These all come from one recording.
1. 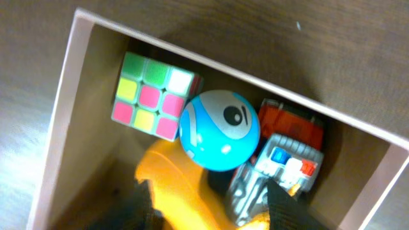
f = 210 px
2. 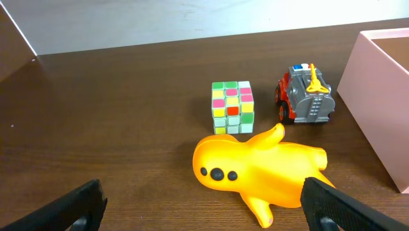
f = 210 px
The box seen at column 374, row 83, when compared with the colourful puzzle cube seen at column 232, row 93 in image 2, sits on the right.
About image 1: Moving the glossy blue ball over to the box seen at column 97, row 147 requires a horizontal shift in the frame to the left.
